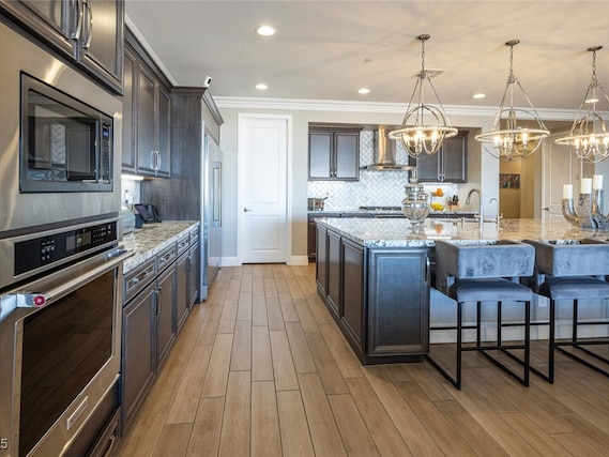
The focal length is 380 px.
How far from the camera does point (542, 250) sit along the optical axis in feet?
8.01

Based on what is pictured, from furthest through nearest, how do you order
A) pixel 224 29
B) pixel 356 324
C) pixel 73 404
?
pixel 224 29 → pixel 356 324 → pixel 73 404

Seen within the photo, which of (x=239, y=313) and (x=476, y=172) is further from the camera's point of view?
(x=476, y=172)

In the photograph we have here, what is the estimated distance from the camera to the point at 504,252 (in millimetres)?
2274

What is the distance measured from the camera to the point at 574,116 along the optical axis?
679 cm

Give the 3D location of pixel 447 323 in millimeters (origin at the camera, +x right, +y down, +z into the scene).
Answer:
(1091, 726, 2979)

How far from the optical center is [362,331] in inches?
103

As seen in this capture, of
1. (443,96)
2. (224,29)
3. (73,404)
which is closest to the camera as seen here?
(73,404)

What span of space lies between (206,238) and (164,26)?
2067 mm

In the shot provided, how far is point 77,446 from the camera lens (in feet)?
4.05

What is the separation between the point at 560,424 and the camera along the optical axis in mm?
1941

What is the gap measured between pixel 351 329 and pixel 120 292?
5.99ft

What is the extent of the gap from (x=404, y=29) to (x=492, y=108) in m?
3.83

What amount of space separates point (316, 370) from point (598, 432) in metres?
1.46

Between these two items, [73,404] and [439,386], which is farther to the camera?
[439,386]

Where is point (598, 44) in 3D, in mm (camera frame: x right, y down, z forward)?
(2929, -1835, 3953)

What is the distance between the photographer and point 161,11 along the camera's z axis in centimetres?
314

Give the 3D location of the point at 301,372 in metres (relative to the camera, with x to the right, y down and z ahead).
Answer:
(-0.02, 0.93, 2.48)

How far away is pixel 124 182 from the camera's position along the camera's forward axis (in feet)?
11.6

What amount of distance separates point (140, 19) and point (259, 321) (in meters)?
2.85

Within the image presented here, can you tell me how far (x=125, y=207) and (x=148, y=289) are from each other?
1.50 meters

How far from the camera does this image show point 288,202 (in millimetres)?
6299

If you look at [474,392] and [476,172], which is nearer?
[474,392]
